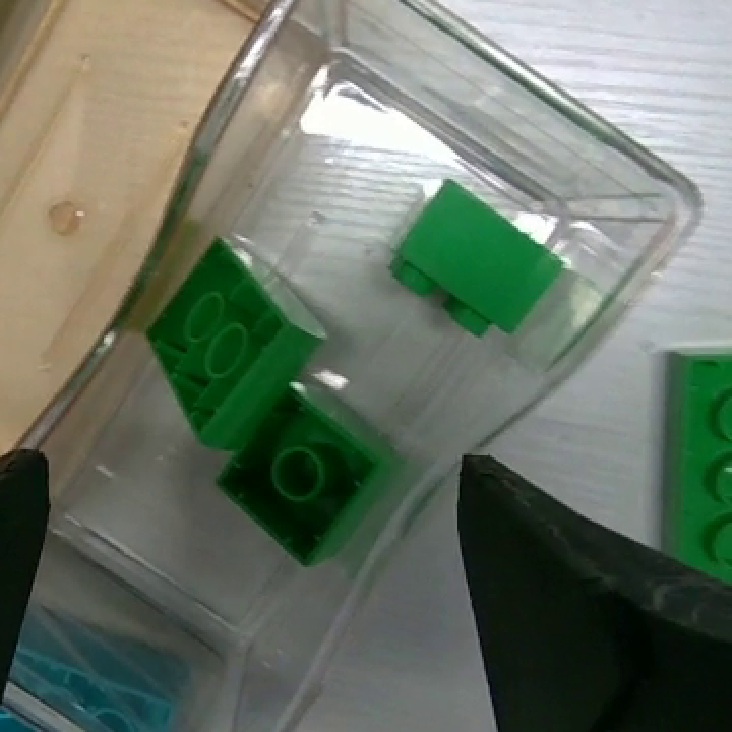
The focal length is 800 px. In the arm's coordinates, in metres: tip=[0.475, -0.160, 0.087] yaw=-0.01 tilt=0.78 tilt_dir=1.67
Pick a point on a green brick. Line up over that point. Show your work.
Green brick: pixel (232, 338)
Spot straight below the gripper: (274, 435)
Offset right in the picture ≈ -0.007 m
Offset up in the picture ≈ 0.023 m
Picture right, in the arm's axes = (cos(yaw), sin(yaw)) = (cos(-0.01), sin(-0.01)) = (1.000, -0.010)
Picture up, in the arm's axes = (-sin(yaw), cos(yaw)) = (0.010, 1.000)
Move = offset right * picture right + offset up * picture up = -0.007 * (1.000, -0.010) + 0.023 * (0.010, 1.000) = (-0.007, 0.023) m
Target = tip + move = (0.475, -0.160) + (-0.007, 0.023) = (0.468, -0.137) m
Distance to move = sqrt((-0.007)^2 + 0.023^2) = 0.024 m
Lined up before moving (within 0.02 m)? 0.024 >= 0.02, so no
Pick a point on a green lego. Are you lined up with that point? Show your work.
Green lego: pixel (462, 251)
Spot straight below the gripper: (274, 435)
Offset right in the picture ≈ 0.042 m
Offset up in the picture ≈ 0.041 m
Picture right, in the arm's axes = (cos(yaw), sin(yaw)) = (cos(-0.01), sin(-0.01)) = (1.000, -0.010)
Picture up, in the arm's axes = (-sin(yaw), cos(yaw)) = (0.010, 1.000)
Move = offset right * picture right + offset up * picture up = 0.042 * (1.000, -0.010) + 0.041 * (0.010, 1.000) = (0.042, 0.041) m
Target = tip + move = (0.475, -0.160) + (0.042, 0.041) = (0.517, -0.119) m
Distance to move = sqrt(0.042^2 + 0.041^2) = 0.059 m
Lined up (within 0.02 m)? 0.059 >= 0.02, so no
